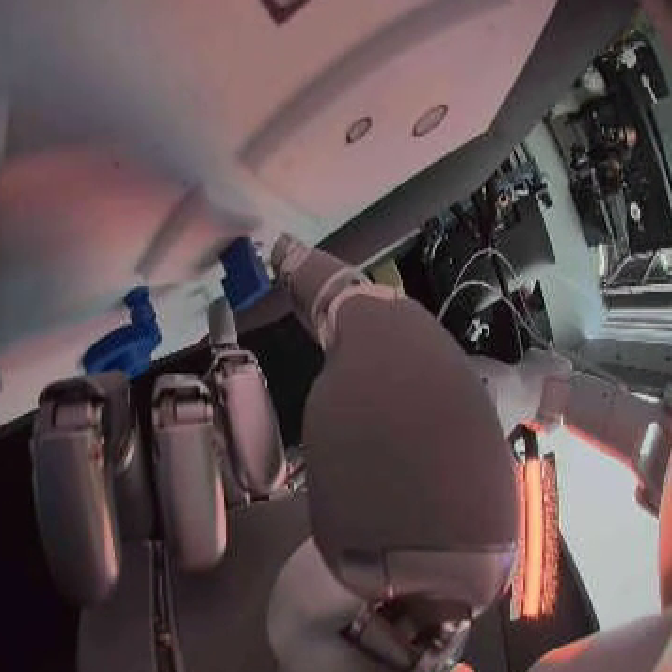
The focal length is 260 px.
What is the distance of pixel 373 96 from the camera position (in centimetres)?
8.0

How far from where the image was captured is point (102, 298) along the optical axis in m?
0.086

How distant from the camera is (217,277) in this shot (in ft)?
0.527

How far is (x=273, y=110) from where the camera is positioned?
6.8 centimetres

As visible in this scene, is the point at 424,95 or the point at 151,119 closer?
the point at 151,119

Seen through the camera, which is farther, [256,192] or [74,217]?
[256,192]

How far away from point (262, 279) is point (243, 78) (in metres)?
0.074

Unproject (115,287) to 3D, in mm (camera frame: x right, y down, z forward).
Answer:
(-101, -20, 88)

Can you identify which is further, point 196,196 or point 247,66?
point 196,196

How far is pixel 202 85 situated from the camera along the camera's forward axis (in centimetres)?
4.6

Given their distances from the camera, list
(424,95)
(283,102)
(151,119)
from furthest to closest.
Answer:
(424,95) → (283,102) → (151,119)

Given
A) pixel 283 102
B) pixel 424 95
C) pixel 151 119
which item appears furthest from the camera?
pixel 424 95

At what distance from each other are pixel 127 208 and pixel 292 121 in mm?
60

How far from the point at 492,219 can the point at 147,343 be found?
0.734m

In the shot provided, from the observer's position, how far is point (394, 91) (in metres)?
0.081

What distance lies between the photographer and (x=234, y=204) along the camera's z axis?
99 millimetres

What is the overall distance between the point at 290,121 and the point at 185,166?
0.121 ft

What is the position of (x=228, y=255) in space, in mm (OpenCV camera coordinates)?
(-54, -34, 120)

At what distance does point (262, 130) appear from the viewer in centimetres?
7.3

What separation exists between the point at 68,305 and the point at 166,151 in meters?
0.075

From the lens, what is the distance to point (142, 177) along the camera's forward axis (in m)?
0.055

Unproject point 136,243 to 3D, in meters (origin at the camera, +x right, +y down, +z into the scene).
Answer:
(-0.077, -0.031, 0.076)
